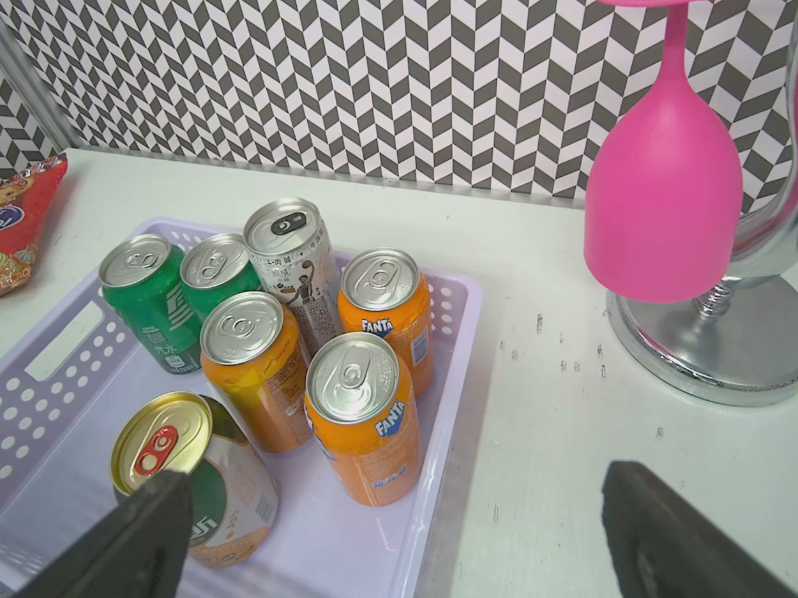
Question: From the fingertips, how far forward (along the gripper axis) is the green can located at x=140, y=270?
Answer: 22 centimetres.

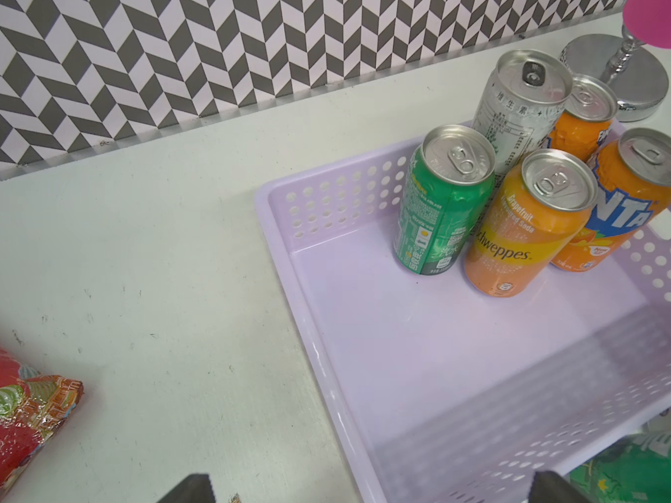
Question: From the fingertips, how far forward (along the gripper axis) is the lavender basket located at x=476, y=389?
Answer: 16 centimetres.

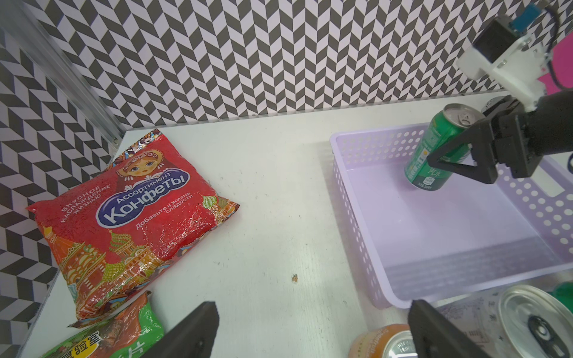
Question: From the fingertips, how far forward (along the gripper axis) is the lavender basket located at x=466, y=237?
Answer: 20 centimetres.

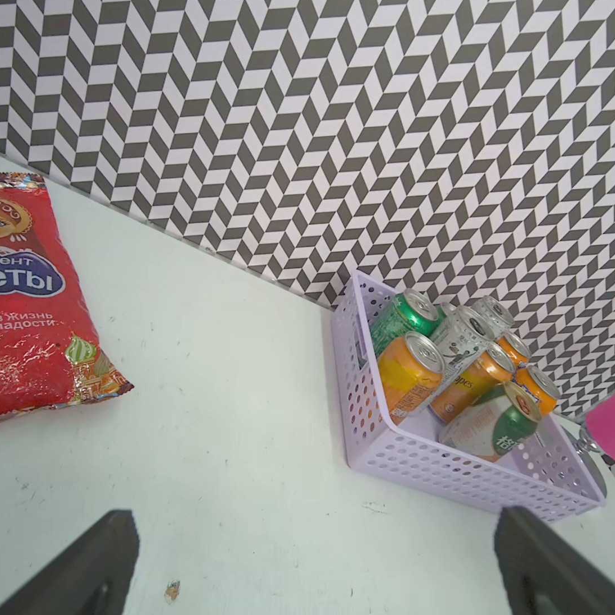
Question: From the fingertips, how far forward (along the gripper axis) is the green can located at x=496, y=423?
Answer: 26 centimetres.

